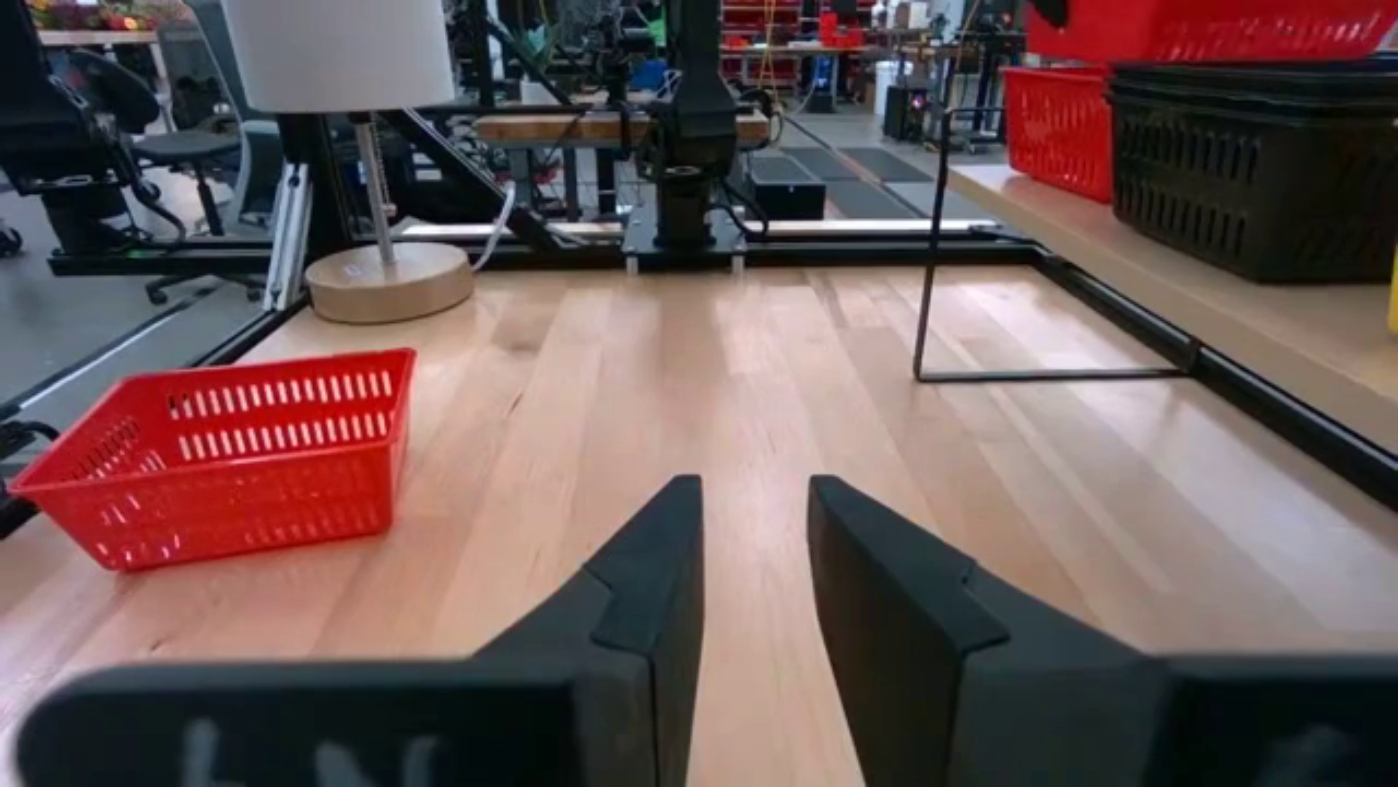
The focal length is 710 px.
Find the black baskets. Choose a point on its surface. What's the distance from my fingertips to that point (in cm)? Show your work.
Where the fingertips would meet: pixel (765, 515), depth ≈ 10.9 cm
Black baskets: pixel (1246, 151), depth ≈ 24.1 cm
Forward = object depth - fingertip depth = 24.1 - 10.9 = 13.2 cm
Right of the fingertips ≈ 17.8 cm
Down from the fingertips ≈ -10.2 cm
Total distance = √(forward² + right² + down²) = √(13.2² + 17.8² + (-10.2)²) = 24.4 cm
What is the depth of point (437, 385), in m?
0.51
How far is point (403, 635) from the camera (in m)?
0.30
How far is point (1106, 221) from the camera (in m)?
0.33
